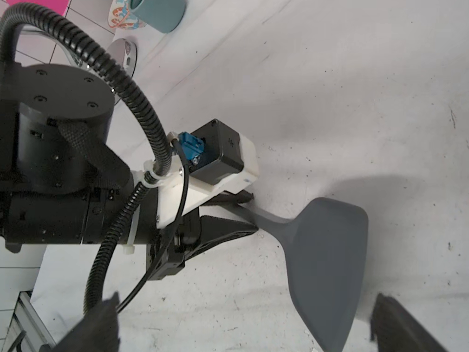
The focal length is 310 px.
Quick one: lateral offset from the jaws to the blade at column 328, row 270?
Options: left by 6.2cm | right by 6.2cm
right by 6.2cm
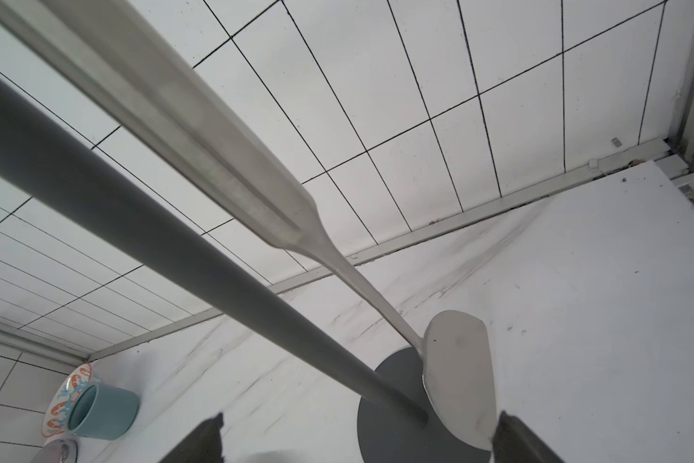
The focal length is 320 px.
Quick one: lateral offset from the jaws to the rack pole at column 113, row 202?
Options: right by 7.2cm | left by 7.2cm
left by 7.2cm
